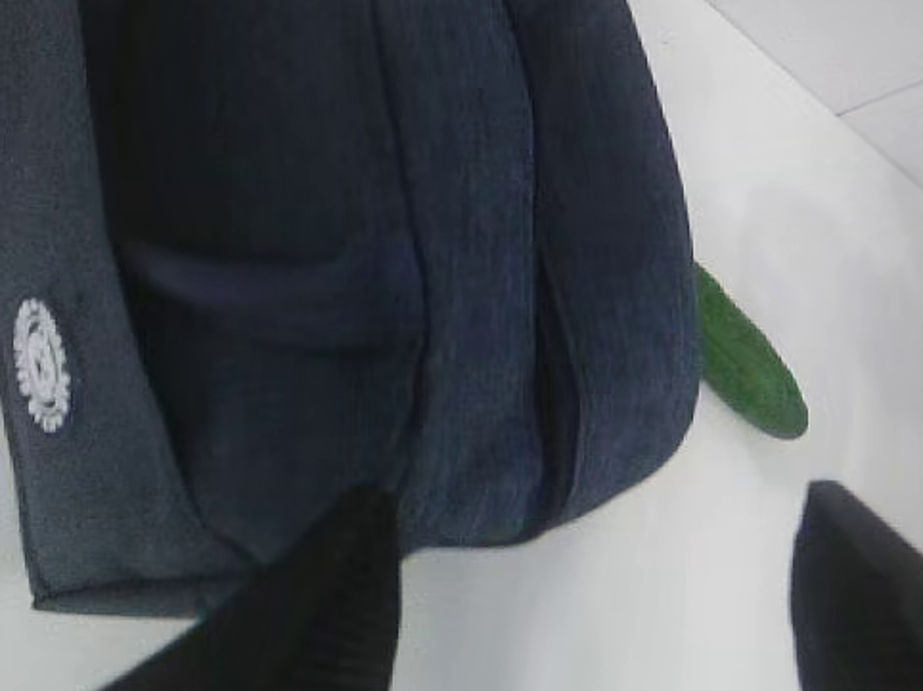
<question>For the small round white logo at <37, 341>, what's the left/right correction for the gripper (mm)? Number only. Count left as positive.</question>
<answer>143</answer>
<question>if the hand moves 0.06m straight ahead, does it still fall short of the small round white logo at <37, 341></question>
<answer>yep</answer>
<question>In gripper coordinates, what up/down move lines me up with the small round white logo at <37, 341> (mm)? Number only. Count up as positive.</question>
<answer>-24</answer>
